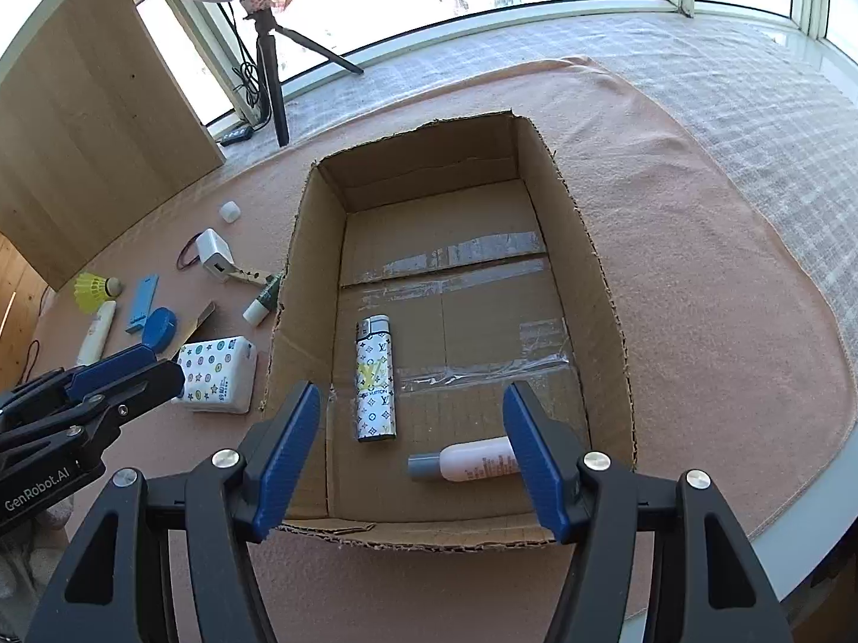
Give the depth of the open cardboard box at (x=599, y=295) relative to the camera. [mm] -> Close to 160 mm.
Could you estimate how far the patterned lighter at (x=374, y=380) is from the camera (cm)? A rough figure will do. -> I'd say 21 cm.
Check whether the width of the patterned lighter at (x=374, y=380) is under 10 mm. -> no
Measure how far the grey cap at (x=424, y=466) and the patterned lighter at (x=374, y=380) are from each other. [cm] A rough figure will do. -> Somewhere around 6 cm.
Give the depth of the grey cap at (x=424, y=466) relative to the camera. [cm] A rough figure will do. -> Looks like 18 cm.
